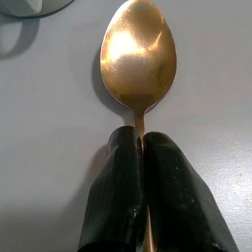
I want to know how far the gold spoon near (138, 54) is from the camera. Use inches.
Approximately 4.6 in.
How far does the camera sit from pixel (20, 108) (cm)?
It's 12.7 cm away.
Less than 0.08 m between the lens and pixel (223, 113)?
no
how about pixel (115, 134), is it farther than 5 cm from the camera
yes
